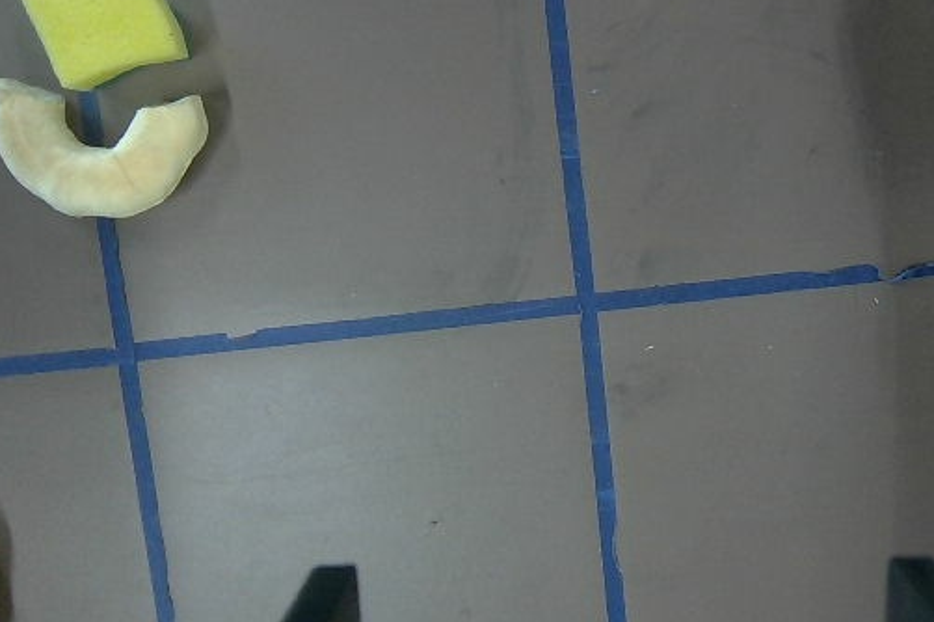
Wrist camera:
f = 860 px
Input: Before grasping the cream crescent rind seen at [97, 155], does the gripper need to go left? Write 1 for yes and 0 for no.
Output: 1
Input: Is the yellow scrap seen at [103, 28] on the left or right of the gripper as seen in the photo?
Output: Left.
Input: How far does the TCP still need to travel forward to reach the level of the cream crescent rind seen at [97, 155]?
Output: About 11 in.
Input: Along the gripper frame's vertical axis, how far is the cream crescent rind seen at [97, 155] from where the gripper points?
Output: Up: 4 in.
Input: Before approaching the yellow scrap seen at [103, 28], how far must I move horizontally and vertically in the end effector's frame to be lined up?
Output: Left: 9 in and up: 6 in.
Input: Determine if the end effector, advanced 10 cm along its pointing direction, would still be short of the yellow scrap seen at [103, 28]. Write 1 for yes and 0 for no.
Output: 1
